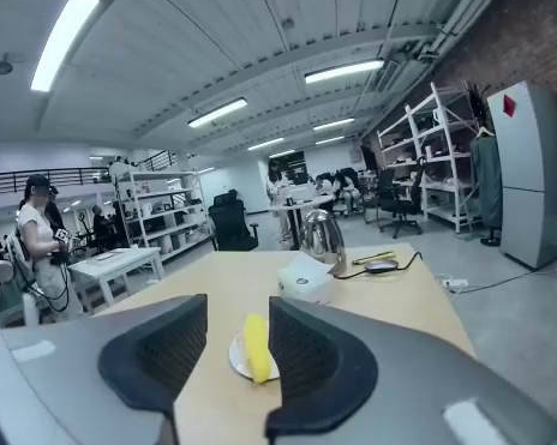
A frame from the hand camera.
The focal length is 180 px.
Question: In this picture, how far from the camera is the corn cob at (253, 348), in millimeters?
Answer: 299 mm.

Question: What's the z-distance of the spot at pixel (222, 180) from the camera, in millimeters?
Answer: 5023 mm.

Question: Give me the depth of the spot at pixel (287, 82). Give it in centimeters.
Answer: 275 cm.

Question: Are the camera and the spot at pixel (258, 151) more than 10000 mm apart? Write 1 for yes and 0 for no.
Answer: 0

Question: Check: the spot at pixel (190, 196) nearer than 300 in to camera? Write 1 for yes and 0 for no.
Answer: 1

